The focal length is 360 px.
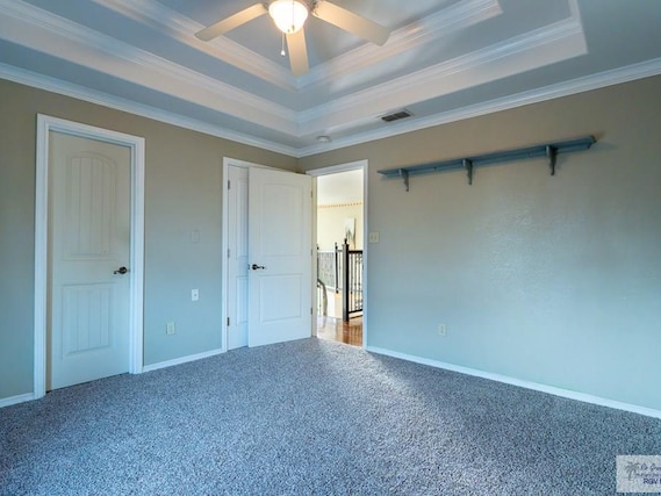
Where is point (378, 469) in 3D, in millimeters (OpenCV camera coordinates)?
(241, 1120, 1824)

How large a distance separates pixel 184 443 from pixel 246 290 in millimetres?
2135

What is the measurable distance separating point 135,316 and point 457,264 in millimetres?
2918

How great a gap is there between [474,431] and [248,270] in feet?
9.09

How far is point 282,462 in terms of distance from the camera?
6.17ft

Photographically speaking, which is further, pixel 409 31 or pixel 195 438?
pixel 409 31

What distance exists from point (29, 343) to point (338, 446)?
235cm

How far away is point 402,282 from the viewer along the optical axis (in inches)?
144

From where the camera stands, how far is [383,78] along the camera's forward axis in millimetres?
3142

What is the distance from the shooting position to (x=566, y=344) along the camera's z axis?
2729mm

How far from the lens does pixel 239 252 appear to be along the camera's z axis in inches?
160

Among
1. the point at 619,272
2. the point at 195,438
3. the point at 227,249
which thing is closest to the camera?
the point at 195,438

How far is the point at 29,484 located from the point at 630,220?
381 cm

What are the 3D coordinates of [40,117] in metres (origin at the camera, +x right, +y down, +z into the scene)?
(-2.13, -0.95, 2.65)

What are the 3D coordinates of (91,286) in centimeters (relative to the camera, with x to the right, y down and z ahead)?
(-201, 32, 303)

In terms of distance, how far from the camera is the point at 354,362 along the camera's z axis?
3.52m

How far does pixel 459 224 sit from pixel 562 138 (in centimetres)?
101

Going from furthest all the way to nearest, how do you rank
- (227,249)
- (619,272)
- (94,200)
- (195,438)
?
(227,249) → (94,200) → (619,272) → (195,438)

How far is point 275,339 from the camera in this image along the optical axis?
4236 millimetres

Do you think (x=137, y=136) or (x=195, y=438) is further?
(x=137, y=136)

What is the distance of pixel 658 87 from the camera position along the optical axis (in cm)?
241

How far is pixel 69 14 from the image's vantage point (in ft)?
7.56
